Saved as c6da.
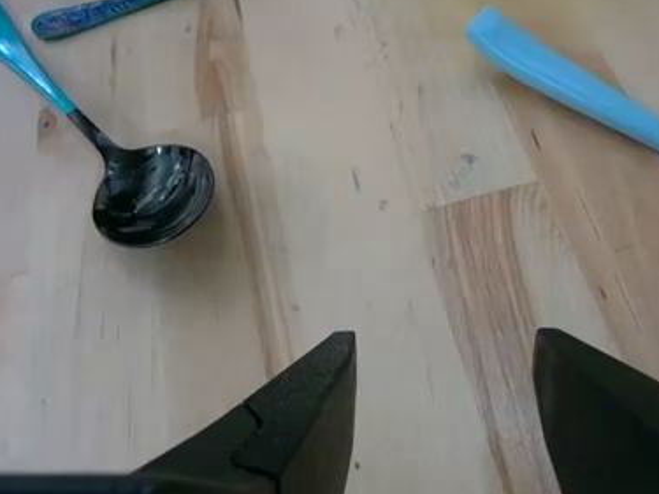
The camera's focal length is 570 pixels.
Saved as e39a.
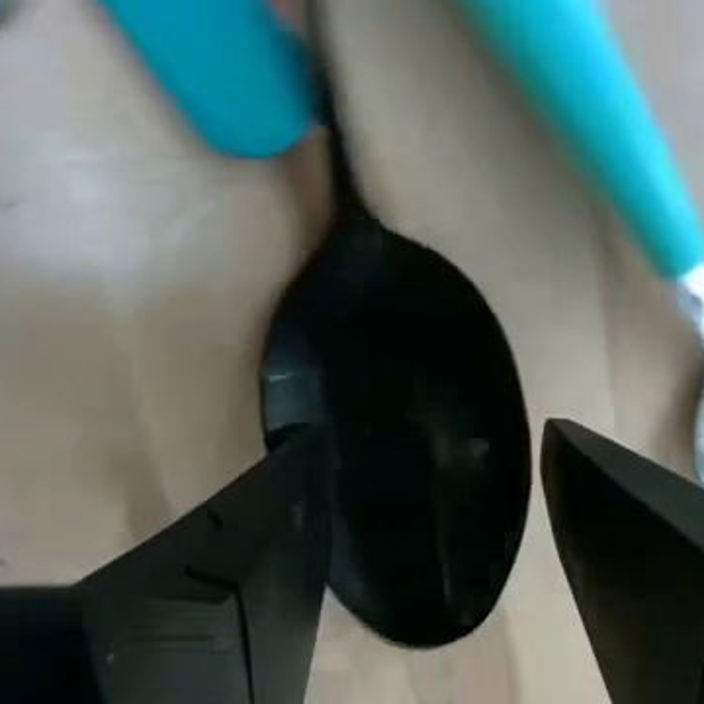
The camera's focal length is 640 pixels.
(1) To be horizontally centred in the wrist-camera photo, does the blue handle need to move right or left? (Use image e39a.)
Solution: Right.
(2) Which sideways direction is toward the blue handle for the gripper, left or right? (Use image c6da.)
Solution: Right.
